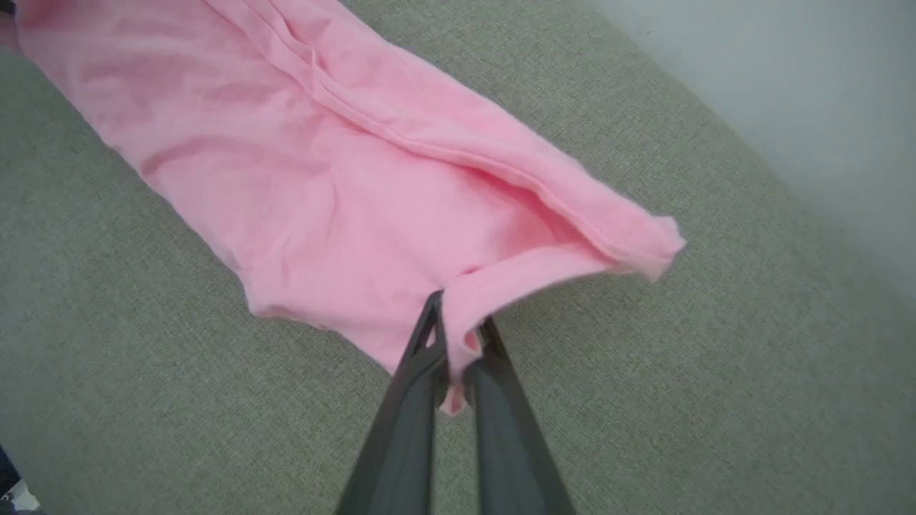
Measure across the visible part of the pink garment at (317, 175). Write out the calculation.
Real size ≈ 13.2 cm
Edge pixels: (245, 288), (400, 49)
Apparent size = √((400 - 245)² + (288 - 49)²) = 285 px
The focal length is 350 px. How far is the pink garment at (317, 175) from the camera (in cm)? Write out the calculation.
Depth = focal length · real size / apparent size = 350 · 13.2 / 285 = 16.2 cm
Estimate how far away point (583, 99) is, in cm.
24.1
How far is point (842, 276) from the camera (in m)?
0.231
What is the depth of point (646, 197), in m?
0.223
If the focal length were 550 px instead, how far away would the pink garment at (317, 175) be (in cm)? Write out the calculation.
Depth = focal length · real size / apparent size = 550 · 13.2 / 285 = 25.5 cm
